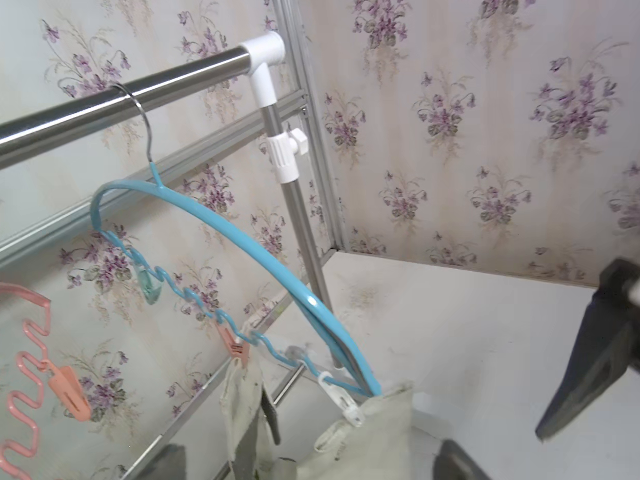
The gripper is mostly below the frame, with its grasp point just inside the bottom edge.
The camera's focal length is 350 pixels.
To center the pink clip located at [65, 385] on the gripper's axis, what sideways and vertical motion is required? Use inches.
9.8 in to the left and 6.9 in down
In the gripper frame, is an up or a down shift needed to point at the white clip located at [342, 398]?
down
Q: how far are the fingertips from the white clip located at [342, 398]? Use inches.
~9.3 in
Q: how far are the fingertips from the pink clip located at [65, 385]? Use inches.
~14.2 in
